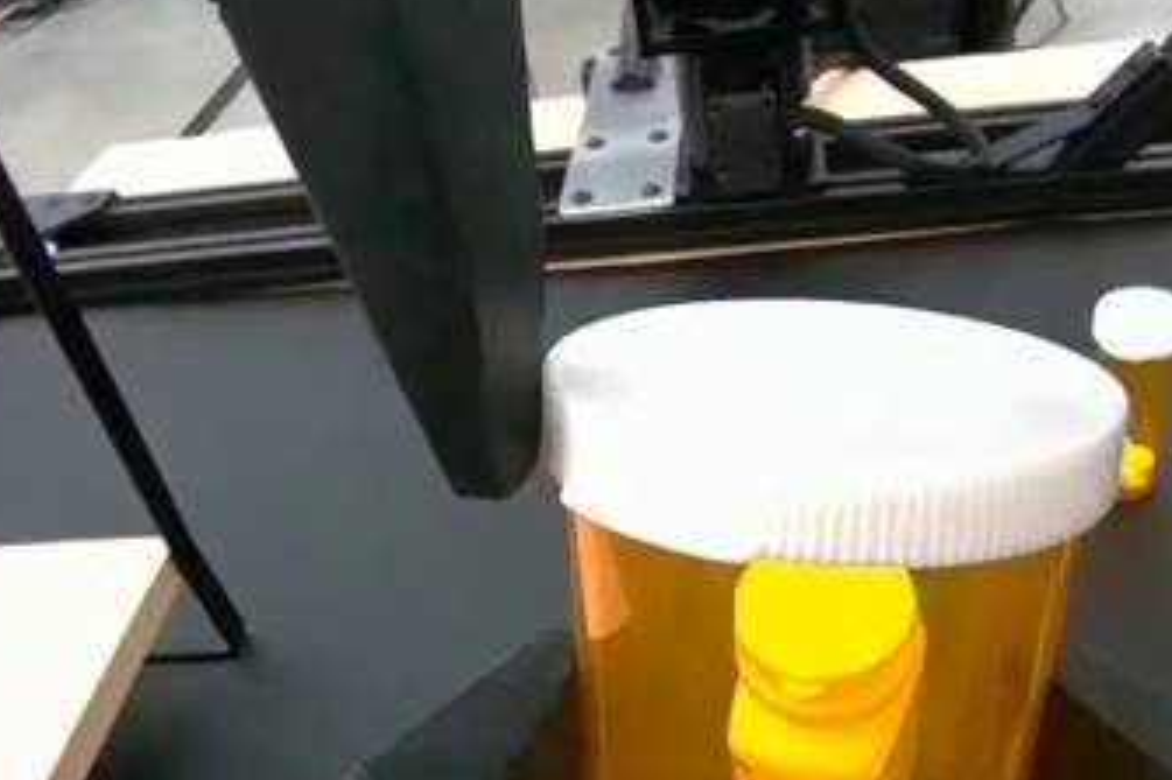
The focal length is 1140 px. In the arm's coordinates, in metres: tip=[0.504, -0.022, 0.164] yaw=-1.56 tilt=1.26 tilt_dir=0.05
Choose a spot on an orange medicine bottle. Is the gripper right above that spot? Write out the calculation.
Orange medicine bottle: at (820, 732)
Spot straight below the gripper: (790, 699)
Offset right in the picture ≈ 0.002 m
Offset up in the picture ≈ -0.022 m
Picture right, in the arm's axes = (cos(yaw), sin(yaw)) = (cos(-1.56), sin(-1.56)) = (0.011, -1.000)
Picture up, in the arm's axes = (-sin(yaw), cos(yaw)) = (1.000, 0.011)
Move = offset right · picture right + offset up · picture up = 0.002 · (0.011, -1.000) + (-0.022) · (1.000, 0.011) = (-0.022, -0.002) m
New position = tip + move = (0.504, -0.022) + (-0.022, -0.002) = (0.482, -0.024) m
Length of the move = √((-0.022)² + (-0.002)²) = 0.022 m
Lined up (within 0.02 m)? 0.022 ≥ 0.02, so no
